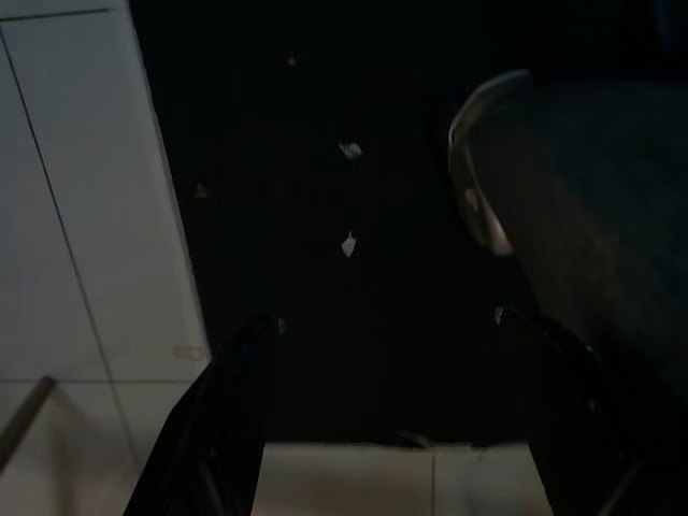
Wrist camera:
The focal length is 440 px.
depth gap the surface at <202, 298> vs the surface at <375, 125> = 14.6 centimetres
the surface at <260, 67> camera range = 53.7 centimetres
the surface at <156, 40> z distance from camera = 54.4 centimetres
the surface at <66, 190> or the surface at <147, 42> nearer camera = the surface at <147, 42>
